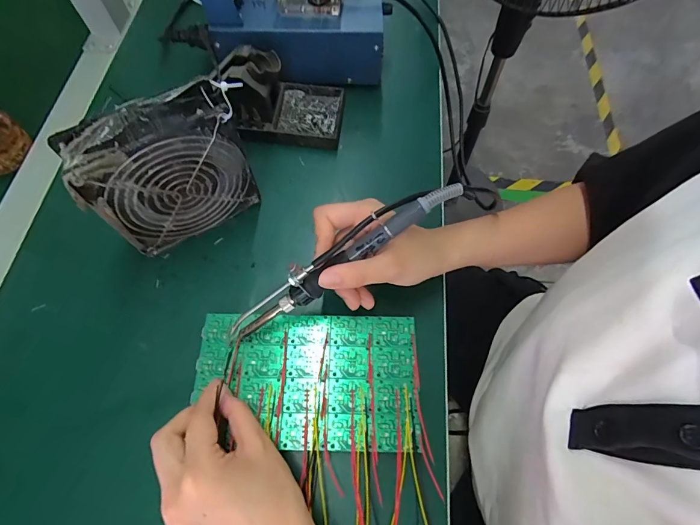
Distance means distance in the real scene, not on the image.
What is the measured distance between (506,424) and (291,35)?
0.414m

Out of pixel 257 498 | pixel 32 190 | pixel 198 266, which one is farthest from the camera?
pixel 32 190

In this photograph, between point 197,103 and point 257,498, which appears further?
point 197,103

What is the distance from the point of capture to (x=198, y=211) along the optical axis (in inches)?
13.23

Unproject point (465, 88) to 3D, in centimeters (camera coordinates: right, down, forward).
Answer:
(46.6, -70.3, 152.3)

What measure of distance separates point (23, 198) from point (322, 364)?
1.157 feet

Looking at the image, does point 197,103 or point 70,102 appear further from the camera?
point 70,102

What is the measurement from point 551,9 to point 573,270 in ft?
1.474

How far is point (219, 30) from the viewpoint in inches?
14.92

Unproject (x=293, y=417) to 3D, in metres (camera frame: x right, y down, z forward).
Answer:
(-0.043, 0.118, 0.286)

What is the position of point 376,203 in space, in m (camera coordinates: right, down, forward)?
(0.020, -0.045, 0.289)

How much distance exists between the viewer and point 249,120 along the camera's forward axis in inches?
15.36

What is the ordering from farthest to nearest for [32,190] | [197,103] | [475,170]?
1. [475,170]
2. [32,190]
3. [197,103]

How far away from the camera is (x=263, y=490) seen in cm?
22.9

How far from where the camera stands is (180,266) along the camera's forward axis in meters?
0.348

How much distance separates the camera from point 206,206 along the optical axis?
13.24 inches

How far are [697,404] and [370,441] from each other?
19.2 cm

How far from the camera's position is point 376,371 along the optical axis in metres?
0.301

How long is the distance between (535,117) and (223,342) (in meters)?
1.494

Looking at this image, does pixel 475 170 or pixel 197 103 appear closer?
pixel 197 103

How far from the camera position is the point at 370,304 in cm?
30.5

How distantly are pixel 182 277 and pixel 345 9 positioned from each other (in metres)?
0.322

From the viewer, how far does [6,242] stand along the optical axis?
0.372 metres
